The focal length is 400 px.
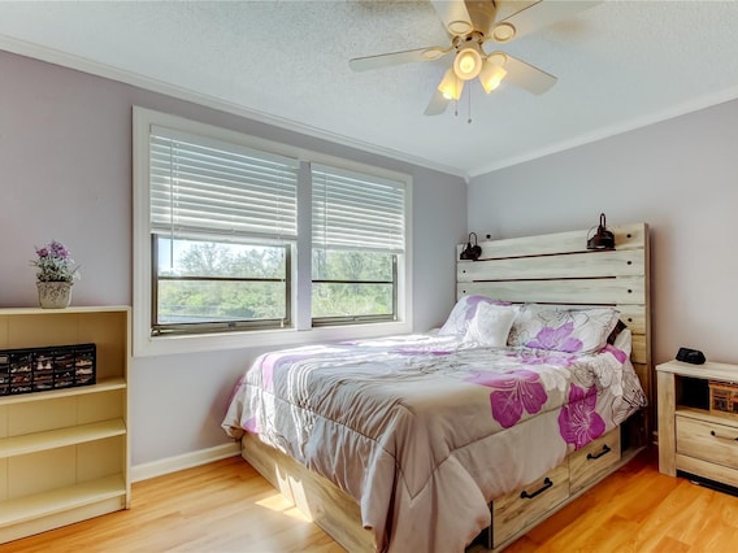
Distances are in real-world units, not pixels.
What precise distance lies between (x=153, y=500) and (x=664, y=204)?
379 centimetres

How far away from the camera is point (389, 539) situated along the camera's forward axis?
1.42m

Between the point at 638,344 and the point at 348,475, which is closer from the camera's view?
the point at 348,475

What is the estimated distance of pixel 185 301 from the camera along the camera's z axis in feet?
8.84

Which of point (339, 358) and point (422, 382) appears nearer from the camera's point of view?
point (422, 382)

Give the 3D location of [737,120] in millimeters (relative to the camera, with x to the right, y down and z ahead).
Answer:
(2385, -1014, 2460)

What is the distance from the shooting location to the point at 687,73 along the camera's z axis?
2.27m

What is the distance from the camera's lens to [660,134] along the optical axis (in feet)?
9.23

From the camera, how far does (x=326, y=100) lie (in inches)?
106

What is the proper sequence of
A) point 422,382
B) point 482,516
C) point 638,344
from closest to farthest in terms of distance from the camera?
point 482,516, point 422,382, point 638,344

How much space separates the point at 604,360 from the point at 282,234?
235 centimetres

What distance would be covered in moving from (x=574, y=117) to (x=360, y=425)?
2696mm

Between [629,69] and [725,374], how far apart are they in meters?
1.84

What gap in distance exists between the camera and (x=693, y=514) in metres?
1.92

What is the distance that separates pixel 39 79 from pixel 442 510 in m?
2.89

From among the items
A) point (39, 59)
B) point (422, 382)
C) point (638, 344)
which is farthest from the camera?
point (638, 344)

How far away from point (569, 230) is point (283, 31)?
269 centimetres

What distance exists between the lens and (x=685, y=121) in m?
2.69

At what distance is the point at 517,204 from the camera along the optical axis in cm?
378

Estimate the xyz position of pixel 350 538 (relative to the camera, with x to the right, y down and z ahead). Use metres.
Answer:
(-0.08, 1.13, 1.72)

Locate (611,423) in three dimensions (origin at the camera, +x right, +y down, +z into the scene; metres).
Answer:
(1.43, 0.87, 2.28)

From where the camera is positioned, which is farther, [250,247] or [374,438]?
[250,247]

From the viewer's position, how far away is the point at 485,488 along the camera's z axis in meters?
1.54
